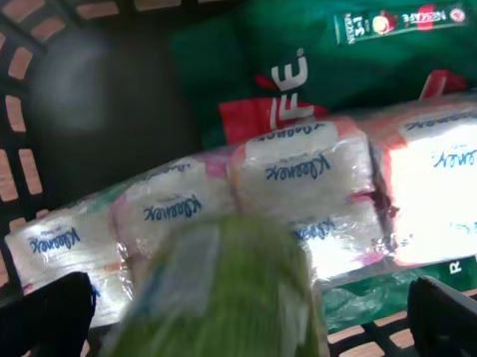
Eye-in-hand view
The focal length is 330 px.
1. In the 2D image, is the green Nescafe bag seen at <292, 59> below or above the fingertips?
above
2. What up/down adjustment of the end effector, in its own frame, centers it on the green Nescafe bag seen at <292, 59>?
up: 5 cm
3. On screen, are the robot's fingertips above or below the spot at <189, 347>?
above
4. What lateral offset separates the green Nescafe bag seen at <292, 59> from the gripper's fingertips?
right: 2 cm
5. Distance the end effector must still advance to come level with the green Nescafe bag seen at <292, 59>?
10 cm
